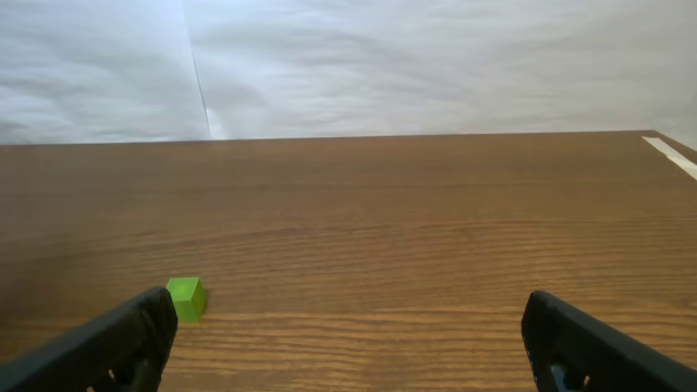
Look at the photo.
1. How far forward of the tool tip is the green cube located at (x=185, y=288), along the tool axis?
approx. 16 cm
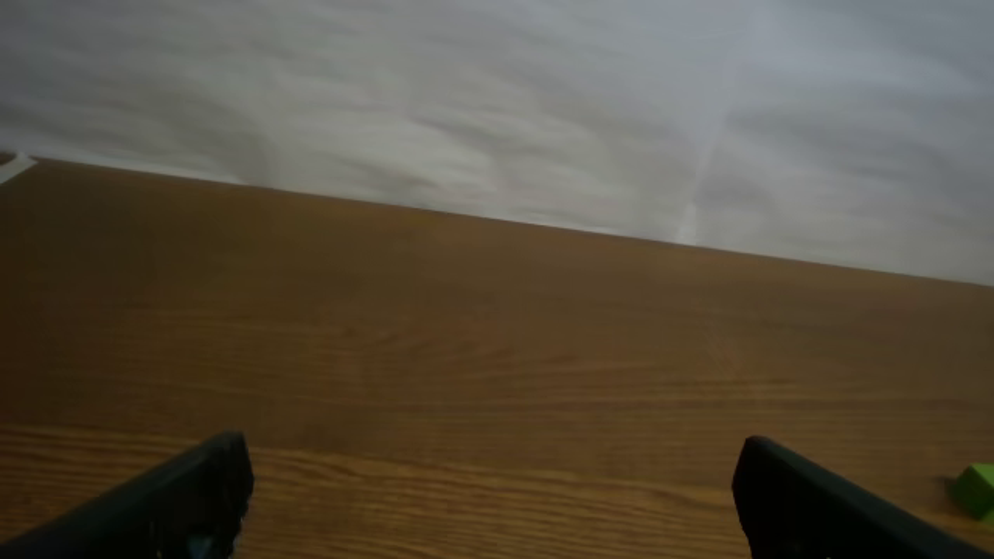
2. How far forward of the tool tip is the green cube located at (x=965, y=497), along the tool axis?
approx. 18 cm
